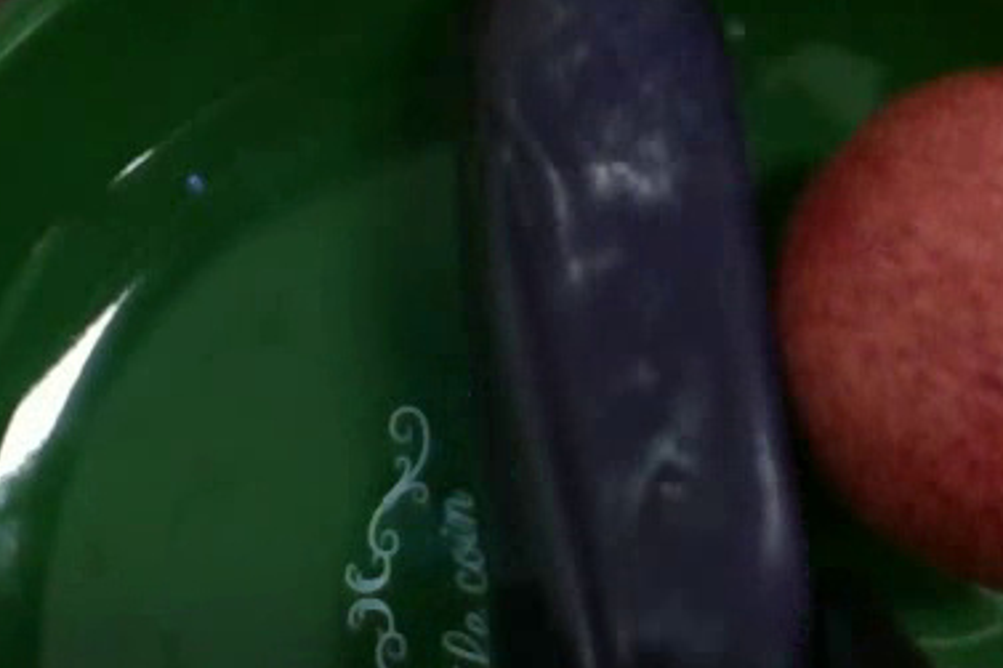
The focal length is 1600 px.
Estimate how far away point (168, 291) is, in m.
0.238
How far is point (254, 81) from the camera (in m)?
0.237
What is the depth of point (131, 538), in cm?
23.4
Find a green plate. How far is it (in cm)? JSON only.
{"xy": [102, 413], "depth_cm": 23.6}
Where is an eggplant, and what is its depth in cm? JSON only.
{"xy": [642, 467], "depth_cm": 18.5}
